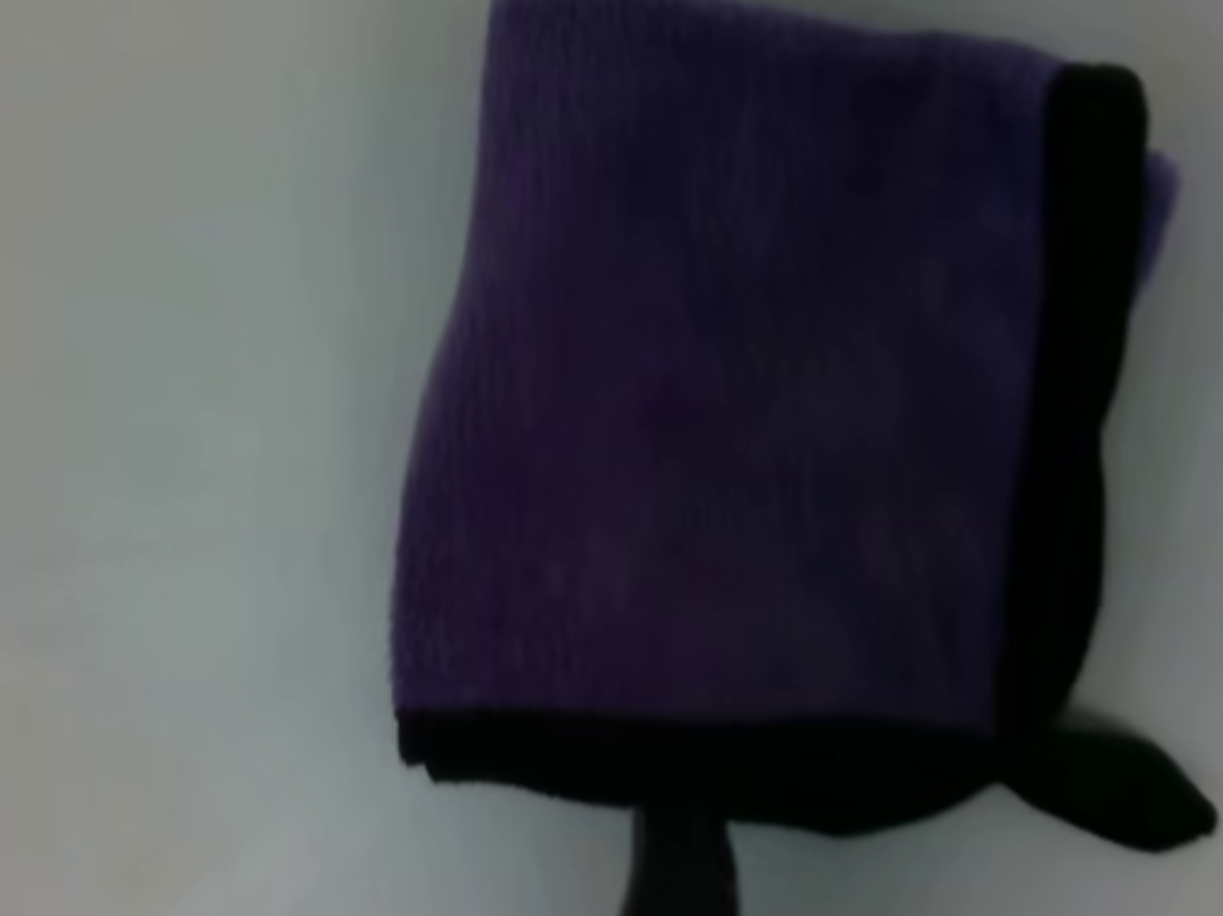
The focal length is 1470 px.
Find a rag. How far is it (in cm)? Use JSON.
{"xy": [743, 370], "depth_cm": 22.5}
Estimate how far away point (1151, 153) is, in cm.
22.8
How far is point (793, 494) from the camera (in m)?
0.23
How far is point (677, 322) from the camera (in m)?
0.22
